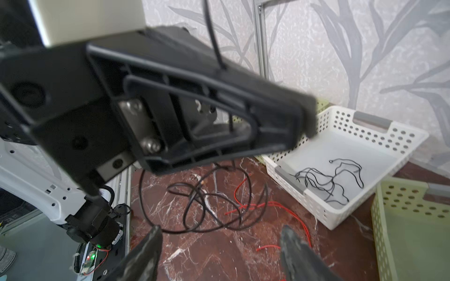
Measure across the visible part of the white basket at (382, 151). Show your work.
True size ≈ 29.9 cm
Opposite edges: (293, 197), (380, 117)
Size in the image = √((380 - 293)² + (197 - 117)²) = 118 px
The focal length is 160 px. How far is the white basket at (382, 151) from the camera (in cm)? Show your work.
Distance = focal length · true size / size in the image = 160 · 29.9 / 118 = 40.5 cm
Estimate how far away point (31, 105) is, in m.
0.05
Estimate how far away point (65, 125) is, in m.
0.07
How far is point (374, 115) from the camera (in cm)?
45.2
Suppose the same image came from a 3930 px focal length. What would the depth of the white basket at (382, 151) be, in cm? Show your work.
Distance = focal length · true size / size in the image = 3930 · 29.9 / 118 = 995.8 cm
